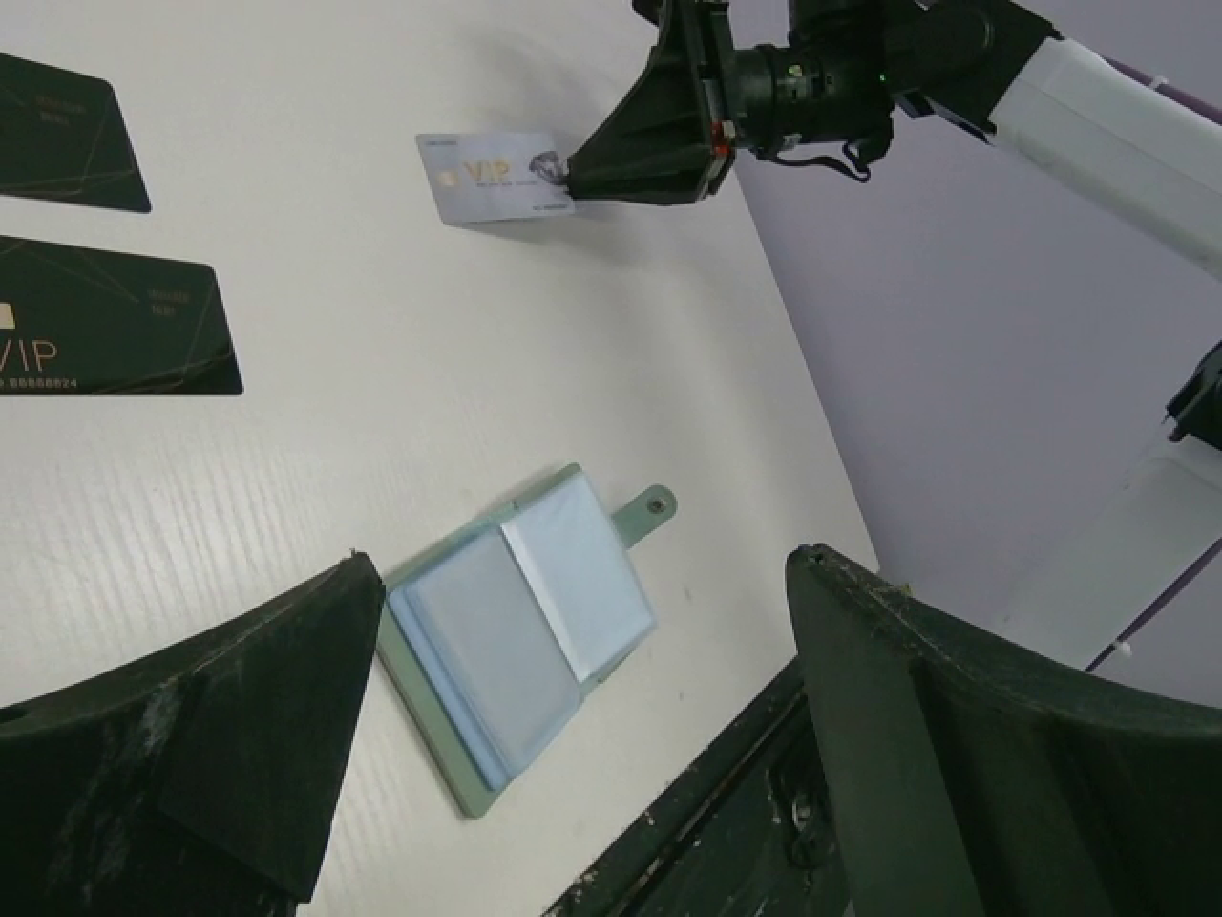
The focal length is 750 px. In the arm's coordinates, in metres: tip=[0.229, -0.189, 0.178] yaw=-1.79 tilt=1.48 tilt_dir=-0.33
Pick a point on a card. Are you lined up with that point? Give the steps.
Card: pixel (96, 323)
Spot straight below the gripper: (203, 698)
Offset right in the image: about -0.070 m
Offset up in the image: about 0.109 m
Image right, in the arm's axes = (cos(yaw), sin(yaw)) = (cos(-1.79), sin(-1.79)) = (-0.217, -0.976)
Image up, in the arm's axes = (-sin(yaw), cos(yaw)) = (0.976, -0.217)
Move = offset right * image right + offset up * image up = -0.070 * (-0.217, -0.976) + 0.109 * (0.976, -0.217) = (0.122, 0.045) m
New position = tip + move = (0.229, -0.189) + (0.122, 0.045) = (0.351, -0.144) m
Distance to move = sqrt(0.122^2 + 0.045^2) = 0.130 m
Lined up (within 0.02 m)? 0.130 >= 0.02, so no
